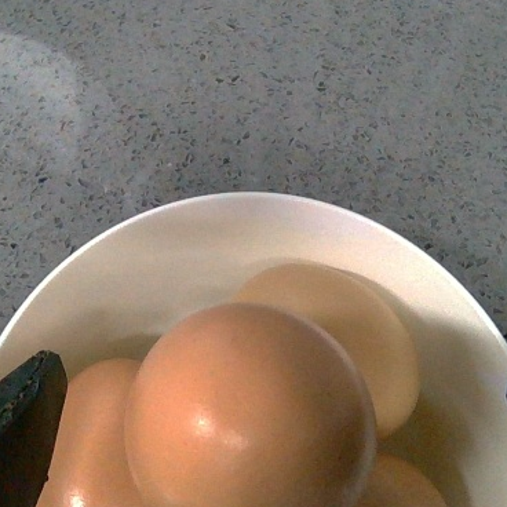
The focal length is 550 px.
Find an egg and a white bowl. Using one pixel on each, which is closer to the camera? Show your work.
Egg: pixel (251, 425), depth ≈ 8.0 cm
White bowl: pixel (168, 263), depth ≈ 14.0 cm
Comparison: 8.0 < 14.0
Closer: egg
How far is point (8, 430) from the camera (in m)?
0.079
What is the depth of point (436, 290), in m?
0.126
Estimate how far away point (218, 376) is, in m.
0.082
